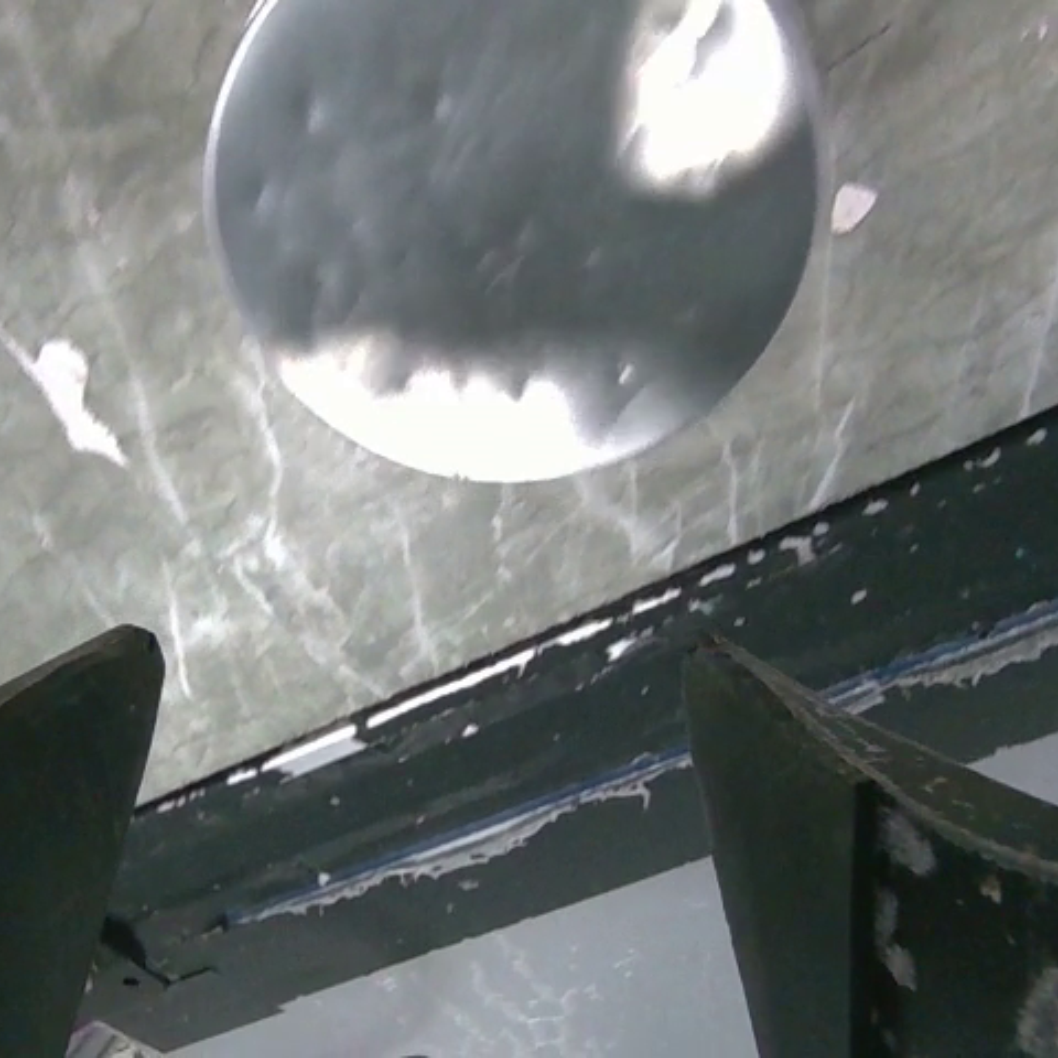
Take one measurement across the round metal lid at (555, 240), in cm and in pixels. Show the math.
Physical size ~ 8.3 cm
Opposite edges: (214, 240), (812, 240)
Size in pixels = 812 - 214 = 598 px
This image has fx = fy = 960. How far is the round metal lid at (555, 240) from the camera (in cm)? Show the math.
Depth = focal length * physical size / size in pixels = 960 * 8.3 / 598 = 13.3 cm
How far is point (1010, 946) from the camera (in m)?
0.061
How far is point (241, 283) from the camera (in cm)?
13.4
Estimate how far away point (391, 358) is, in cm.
14.1
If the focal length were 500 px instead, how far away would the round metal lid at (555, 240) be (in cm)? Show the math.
Depth = focal length * physical size / size in pixels = 500 * 8.3 / 598 = 6.9 cm
